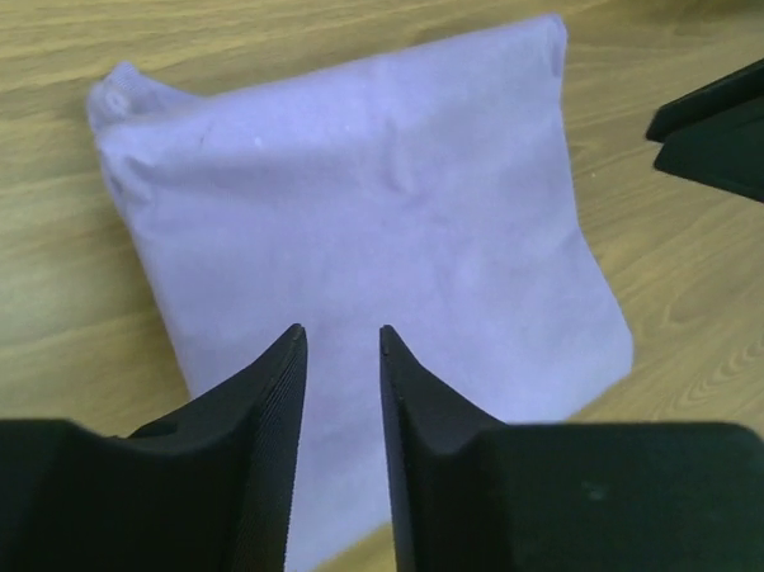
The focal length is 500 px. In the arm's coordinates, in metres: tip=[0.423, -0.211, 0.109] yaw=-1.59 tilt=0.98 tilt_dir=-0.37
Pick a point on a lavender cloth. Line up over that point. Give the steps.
Lavender cloth: at (342, 201)
Spot straight below the gripper: (276, 322)
Offset right in the image ≈ 0.031 m
Offset up in the image ≈ 0.053 m
Image right, in the arm's axes = (cos(yaw), sin(yaw)) = (cos(-1.59), sin(-1.59)) = (-0.019, -1.000)
Image up, in the arm's axes = (-sin(yaw), cos(yaw)) = (1.000, -0.019)
Move = offset right · image right + offset up · image up = 0.031 · (-0.019, -1.000) + 0.053 · (1.000, -0.019) = (0.052, -0.032) m
Target = tip + move = (0.423, -0.211) + (0.052, -0.032) = (0.475, -0.243) m
Length of the move = √(0.052² + (-0.032)²) = 0.061 m
Lined up to begin with (within 0.02 m)? 0.061 ≥ 0.02, so no
